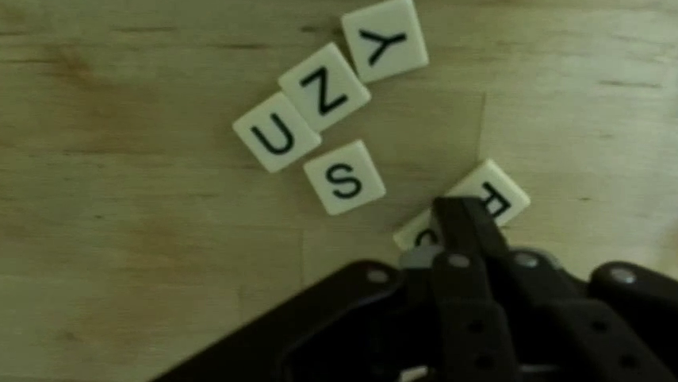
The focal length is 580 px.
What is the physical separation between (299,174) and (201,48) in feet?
0.15

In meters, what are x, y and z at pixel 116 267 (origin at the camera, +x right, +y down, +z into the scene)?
(-0.074, 0.025, 0.195)

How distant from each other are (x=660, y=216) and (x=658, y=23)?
58 millimetres

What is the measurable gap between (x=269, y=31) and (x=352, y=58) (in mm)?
23

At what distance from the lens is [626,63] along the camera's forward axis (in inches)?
5.98

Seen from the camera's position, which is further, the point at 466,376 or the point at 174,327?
the point at 174,327

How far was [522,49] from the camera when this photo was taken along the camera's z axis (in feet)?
0.50

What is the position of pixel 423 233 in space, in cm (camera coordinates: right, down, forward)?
(2.6, 1.3, 17.6)

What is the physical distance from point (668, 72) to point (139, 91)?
5.69 inches

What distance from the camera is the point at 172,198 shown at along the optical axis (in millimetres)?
181

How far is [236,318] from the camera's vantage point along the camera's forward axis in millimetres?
202

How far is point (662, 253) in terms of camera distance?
0.583ft

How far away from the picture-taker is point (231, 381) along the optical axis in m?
0.09

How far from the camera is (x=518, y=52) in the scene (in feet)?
0.50

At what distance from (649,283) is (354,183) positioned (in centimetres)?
8.2

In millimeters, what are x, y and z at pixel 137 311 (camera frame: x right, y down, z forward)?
(-70, 42, 204)

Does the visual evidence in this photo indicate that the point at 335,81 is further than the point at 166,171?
No

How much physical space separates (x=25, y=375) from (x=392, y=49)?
18.3 cm

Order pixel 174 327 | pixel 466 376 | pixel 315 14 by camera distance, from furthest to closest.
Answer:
pixel 174 327 > pixel 315 14 > pixel 466 376

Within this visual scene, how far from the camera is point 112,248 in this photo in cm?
19.2

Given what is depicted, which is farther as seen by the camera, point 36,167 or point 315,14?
point 36,167

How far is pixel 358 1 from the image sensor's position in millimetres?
149

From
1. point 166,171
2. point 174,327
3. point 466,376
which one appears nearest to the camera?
point 466,376
